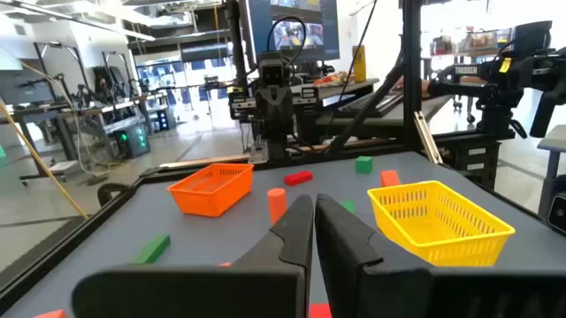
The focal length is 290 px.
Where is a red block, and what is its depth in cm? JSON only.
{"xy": [302, 177], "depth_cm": 64.1}
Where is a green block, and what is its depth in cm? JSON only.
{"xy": [154, 248], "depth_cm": 43.1}
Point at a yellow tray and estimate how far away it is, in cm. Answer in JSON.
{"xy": [429, 219], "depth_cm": 43.4}
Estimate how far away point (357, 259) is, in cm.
6.1
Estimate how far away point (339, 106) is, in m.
1.06
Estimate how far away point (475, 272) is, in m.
0.04
